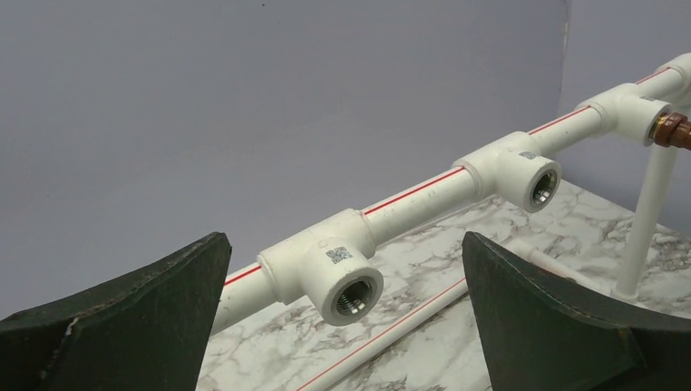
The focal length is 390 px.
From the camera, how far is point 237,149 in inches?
24.76

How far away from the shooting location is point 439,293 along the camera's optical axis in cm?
65.5

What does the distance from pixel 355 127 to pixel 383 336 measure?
353 mm

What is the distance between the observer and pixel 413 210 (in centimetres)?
25.6

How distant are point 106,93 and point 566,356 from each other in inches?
23.48

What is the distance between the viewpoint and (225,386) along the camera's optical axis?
60.6 cm

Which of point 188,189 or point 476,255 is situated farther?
point 188,189

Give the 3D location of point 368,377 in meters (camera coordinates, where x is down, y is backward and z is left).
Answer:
(0.266, -0.574, -0.034)

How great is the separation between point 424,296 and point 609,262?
33.5cm

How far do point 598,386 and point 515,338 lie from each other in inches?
1.35

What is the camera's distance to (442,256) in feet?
2.512

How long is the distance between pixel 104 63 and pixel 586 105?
55.3 centimetres

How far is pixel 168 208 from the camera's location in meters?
0.629

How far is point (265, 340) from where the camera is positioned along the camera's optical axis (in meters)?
0.669

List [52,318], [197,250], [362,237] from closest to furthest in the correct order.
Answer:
[52,318]
[197,250]
[362,237]

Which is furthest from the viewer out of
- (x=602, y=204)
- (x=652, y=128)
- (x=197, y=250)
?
(x=602, y=204)

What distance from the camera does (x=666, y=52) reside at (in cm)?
65.5

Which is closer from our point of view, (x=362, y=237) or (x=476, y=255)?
(x=476, y=255)

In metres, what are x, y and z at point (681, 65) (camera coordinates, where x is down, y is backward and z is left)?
(-0.128, -0.366, -0.332)

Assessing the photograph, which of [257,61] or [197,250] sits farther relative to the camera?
[257,61]

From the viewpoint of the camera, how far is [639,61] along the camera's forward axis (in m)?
0.699

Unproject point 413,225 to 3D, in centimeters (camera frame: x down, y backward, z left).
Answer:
(2.0, -25.9, -4.6)

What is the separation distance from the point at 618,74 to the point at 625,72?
0.048ft
